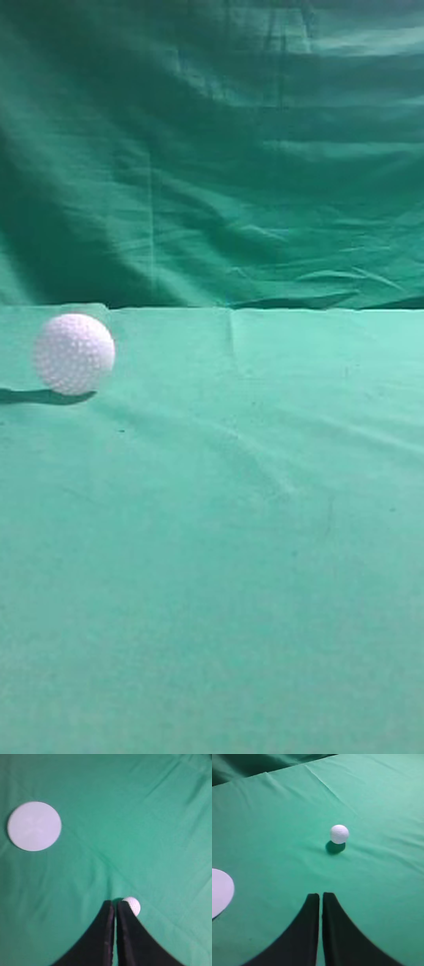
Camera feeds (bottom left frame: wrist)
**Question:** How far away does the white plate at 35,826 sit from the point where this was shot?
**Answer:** about 52.7cm

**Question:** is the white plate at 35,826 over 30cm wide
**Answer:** nope

